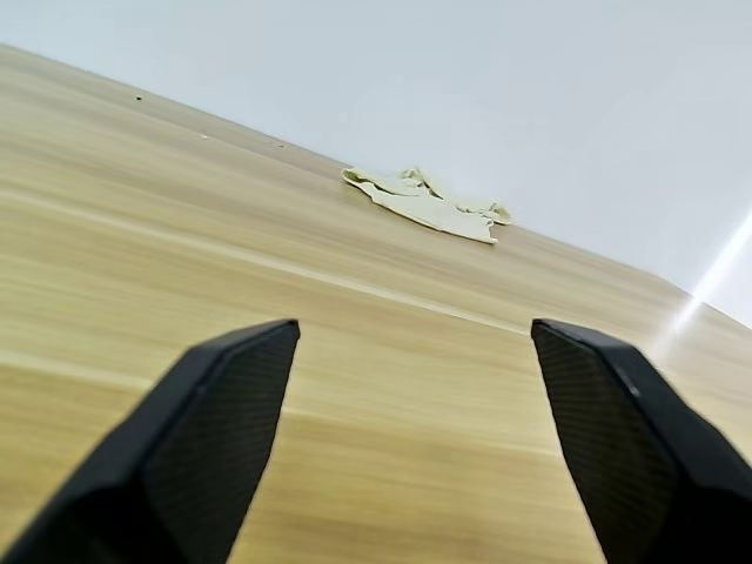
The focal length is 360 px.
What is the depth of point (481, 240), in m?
0.495
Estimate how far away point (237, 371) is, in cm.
6.8
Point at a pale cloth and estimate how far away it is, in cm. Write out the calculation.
Location: (423, 202)
Edges: (352, 168), (492, 228)
Size in the image = sqrt((492 - 352)^2 + (228 - 168)^2) = 152 px
Actual size: about 23.2 cm
Distance from the camera = focal length * actual size / size in the image = 360 * 23.2 / 152 = 54.9 cm
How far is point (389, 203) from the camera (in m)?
0.486
